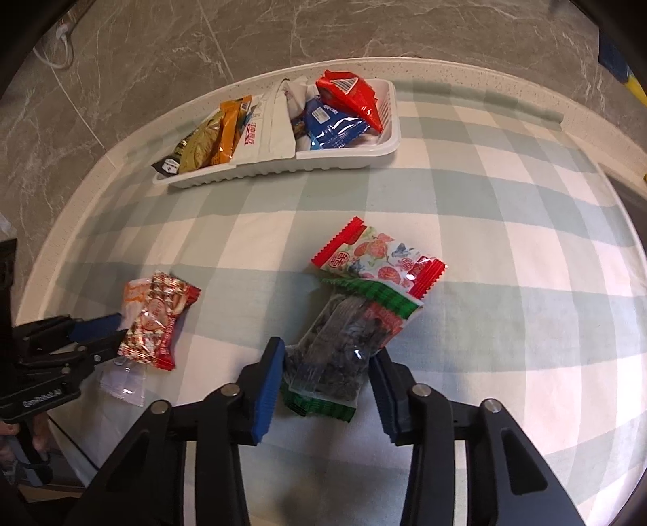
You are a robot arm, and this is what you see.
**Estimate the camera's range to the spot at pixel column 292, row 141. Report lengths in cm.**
about 17.0 cm

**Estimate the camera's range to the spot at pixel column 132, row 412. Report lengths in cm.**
about 13.1 cm

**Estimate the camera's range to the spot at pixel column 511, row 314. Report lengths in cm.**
about 11.6 cm

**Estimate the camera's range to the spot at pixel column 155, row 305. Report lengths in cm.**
about 14.8 cm

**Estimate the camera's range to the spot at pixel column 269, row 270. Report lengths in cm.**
about 16.4 cm

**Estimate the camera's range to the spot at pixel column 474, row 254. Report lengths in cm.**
about 13.9 cm

